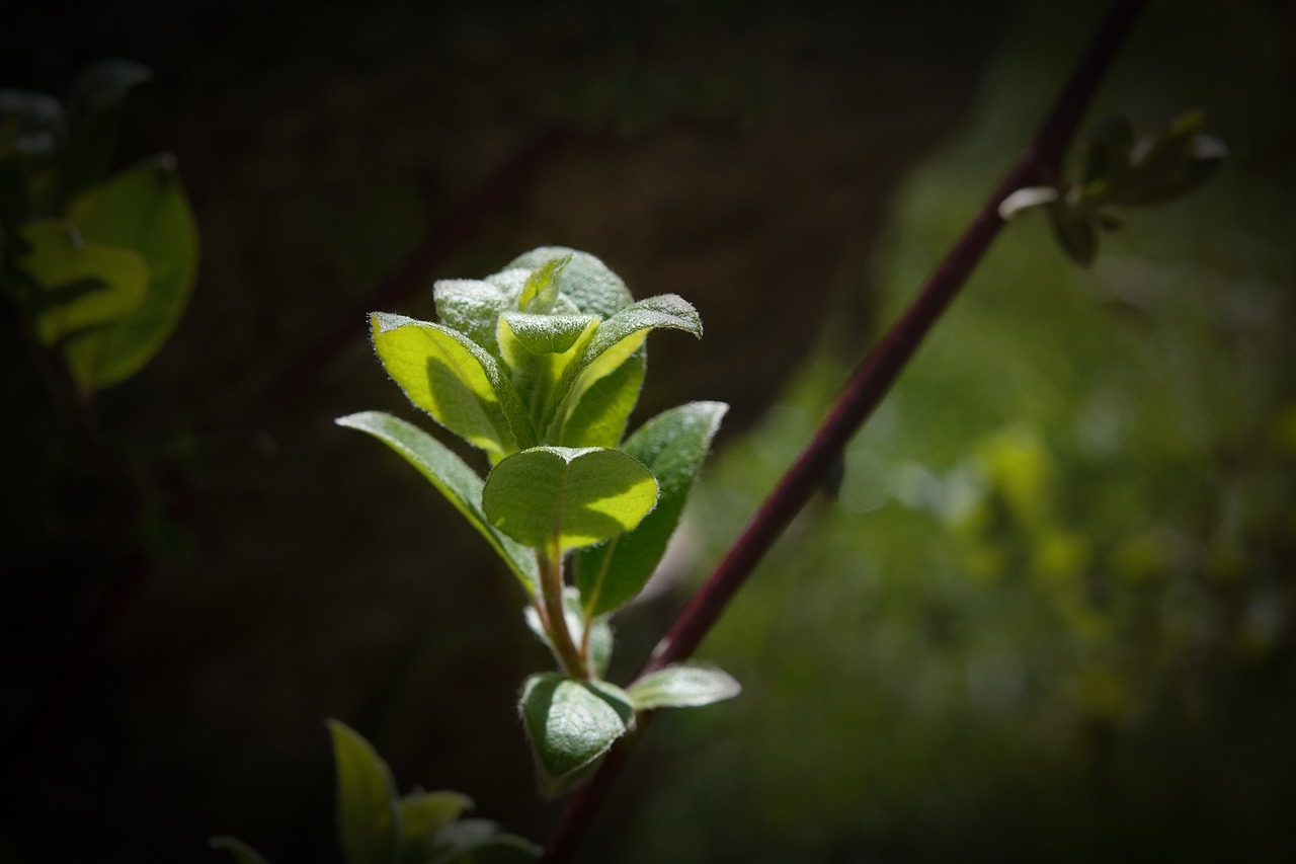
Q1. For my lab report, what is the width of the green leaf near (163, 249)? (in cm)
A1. 1.6 cm

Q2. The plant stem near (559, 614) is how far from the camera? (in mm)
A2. 140 mm

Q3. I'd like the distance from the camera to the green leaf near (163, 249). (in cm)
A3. 18.4 cm

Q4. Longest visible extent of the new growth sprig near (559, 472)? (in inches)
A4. 1.9 in

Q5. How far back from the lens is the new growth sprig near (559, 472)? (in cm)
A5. 12.3 cm

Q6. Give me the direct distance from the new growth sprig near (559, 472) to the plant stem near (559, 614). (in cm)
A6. 2.3 cm

